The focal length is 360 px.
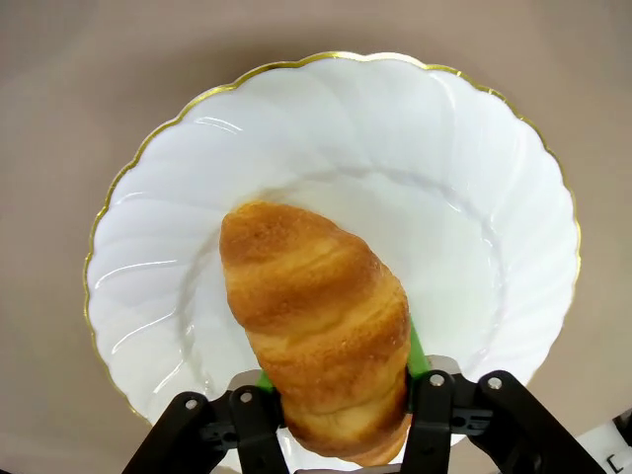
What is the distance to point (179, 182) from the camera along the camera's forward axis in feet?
0.36

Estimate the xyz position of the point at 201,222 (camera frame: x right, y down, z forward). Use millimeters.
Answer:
(-39, -7, 118)

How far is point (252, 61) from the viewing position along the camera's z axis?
10.7 centimetres

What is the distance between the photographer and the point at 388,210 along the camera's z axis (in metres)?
0.12

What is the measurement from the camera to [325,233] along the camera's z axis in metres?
0.11

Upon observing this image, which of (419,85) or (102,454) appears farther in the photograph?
(102,454)

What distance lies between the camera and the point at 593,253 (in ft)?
0.52

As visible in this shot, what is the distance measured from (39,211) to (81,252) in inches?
1.03

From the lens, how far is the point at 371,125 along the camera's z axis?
0.11m

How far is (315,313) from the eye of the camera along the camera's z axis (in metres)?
0.10

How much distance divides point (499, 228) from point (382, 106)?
6.9cm

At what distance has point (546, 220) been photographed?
12.7cm

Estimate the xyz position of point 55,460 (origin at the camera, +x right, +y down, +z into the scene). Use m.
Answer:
(-0.221, 0.185, 0.203)

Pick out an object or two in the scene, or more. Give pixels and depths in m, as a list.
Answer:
- white scallop-edged plate (474, 197): 0.123 m
- golden-brown croissant (321, 337): 0.103 m

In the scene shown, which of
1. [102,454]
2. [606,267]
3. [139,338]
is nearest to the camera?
[139,338]

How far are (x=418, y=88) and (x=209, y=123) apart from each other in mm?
65

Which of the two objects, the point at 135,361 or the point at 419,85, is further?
the point at 135,361
